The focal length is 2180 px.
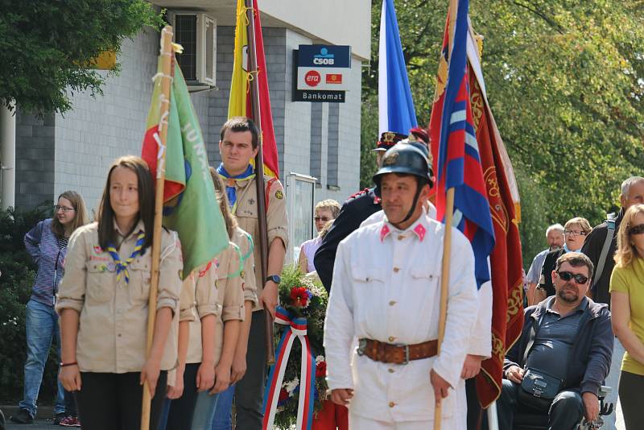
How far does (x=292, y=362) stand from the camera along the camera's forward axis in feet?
47.9

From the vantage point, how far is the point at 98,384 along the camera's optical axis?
10.0m

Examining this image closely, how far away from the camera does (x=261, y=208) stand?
541 inches

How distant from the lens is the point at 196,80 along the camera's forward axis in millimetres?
31134

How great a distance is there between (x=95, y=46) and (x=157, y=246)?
983 centimetres

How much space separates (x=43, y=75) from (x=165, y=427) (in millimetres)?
7797

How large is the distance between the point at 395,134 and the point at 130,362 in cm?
332

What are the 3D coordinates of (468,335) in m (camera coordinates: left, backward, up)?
(-0.66, -9.81, -0.54)

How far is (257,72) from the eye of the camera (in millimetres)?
15459

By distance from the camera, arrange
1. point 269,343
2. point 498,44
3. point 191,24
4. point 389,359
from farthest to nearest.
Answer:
point 498,44
point 191,24
point 269,343
point 389,359

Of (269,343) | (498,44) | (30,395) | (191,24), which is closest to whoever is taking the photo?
(269,343)

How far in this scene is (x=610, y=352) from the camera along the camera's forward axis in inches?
594

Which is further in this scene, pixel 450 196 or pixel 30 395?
pixel 30 395

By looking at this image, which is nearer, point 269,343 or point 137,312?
point 137,312

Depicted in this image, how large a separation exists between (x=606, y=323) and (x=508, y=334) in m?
2.73

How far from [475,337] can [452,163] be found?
36.2 inches

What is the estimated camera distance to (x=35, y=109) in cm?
2238

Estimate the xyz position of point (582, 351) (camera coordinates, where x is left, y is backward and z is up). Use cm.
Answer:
(-183, -1527, -96)

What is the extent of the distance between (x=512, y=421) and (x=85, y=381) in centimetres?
588

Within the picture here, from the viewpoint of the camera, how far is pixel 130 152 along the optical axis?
2937cm

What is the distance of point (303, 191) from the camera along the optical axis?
29.9 metres

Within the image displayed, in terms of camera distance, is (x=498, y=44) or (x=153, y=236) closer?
(x=153, y=236)

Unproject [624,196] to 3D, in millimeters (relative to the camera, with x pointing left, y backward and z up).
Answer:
(-2284, -16434, 137)
